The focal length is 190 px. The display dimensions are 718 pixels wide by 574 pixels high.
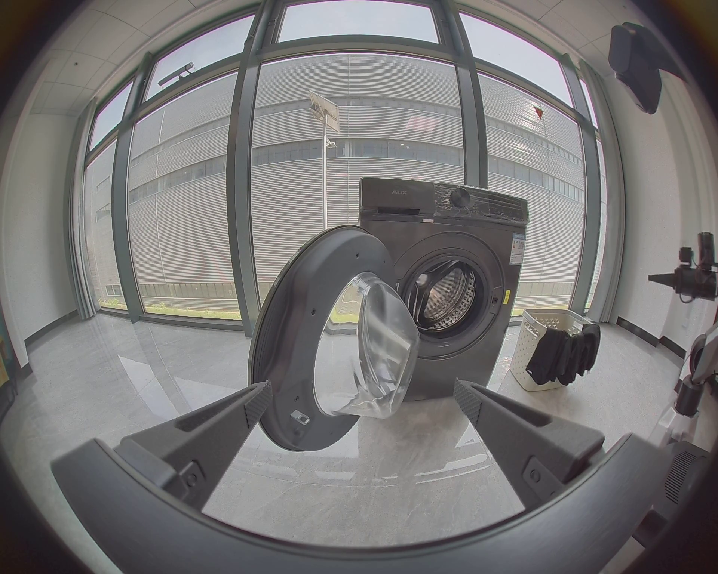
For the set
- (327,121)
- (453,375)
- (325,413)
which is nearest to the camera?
(325,413)

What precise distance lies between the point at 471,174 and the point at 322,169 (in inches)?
35.99

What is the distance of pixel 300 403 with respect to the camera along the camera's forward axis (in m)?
0.235

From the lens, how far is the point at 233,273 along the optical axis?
107.7 cm

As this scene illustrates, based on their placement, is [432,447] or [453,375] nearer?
[432,447]

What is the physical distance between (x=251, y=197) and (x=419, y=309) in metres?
1.207

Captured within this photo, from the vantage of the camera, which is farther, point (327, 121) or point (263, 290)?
point (263, 290)

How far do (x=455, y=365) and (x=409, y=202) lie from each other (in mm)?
612

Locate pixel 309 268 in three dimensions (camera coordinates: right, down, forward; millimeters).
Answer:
(-61, -21, 232)

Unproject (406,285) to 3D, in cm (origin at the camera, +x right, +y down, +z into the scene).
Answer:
(14.7, -0.3, 58.4)

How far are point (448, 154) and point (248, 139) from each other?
4.223ft

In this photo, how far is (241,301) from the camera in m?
1.130

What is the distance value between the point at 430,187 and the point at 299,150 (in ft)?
3.123

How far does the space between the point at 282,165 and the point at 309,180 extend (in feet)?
0.677

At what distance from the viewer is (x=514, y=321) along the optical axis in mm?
1320

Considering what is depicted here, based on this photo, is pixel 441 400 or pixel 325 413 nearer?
pixel 325 413

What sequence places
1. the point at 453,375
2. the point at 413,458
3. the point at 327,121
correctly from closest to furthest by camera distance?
the point at 413,458
the point at 453,375
the point at 327,121

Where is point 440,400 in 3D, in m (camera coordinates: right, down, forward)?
(0.354, 0.495, 0.728)

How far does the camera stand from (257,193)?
42.95 inches

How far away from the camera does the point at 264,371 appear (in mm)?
204

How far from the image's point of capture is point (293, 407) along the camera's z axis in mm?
226

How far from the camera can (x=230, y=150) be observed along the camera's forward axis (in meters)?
0.862

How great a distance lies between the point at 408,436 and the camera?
58.1 centimetres
